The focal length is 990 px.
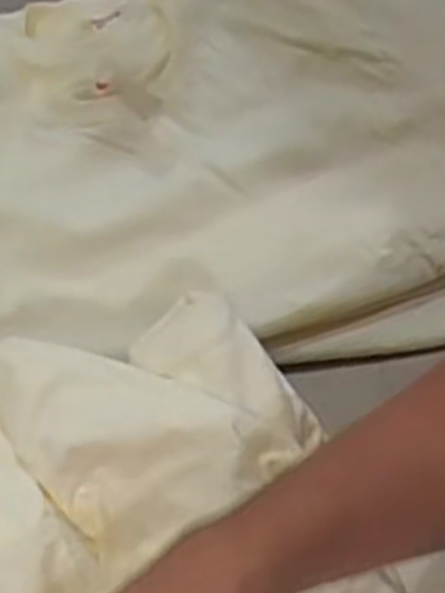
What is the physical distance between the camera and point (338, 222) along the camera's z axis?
775 mm

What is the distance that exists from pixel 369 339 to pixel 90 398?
1.051ft

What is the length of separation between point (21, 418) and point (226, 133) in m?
0.371

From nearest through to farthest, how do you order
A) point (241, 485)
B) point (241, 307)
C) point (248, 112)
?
point (241, 485) → point (241, 307) → point (248, 112)

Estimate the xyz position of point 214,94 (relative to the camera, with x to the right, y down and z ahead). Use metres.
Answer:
(-0.007, -0.165, 0.811)

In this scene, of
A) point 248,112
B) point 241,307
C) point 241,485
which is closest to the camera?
point 241,485

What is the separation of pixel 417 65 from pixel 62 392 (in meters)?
0.453

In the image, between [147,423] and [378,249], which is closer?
[147,423]

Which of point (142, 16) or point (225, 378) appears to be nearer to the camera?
point (225, 378)

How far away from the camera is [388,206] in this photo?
2.549 ft

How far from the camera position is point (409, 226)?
0.770 meters

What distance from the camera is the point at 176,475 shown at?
49.1 cm

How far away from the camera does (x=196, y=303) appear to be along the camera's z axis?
1.781 ft

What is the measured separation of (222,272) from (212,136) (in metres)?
0.118

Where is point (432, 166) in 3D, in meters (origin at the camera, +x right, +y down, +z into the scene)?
(0.162, -0.101, 0.782)

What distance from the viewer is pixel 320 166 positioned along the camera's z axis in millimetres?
789

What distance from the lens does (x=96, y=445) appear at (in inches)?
19.42

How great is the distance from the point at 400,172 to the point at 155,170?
191mm

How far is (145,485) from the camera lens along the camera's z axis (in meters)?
0.493

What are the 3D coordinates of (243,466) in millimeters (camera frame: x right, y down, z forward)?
(10, 84, 490)

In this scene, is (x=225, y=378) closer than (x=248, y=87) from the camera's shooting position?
Yes

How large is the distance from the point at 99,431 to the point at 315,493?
0.131 meters

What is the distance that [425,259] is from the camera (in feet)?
2.507
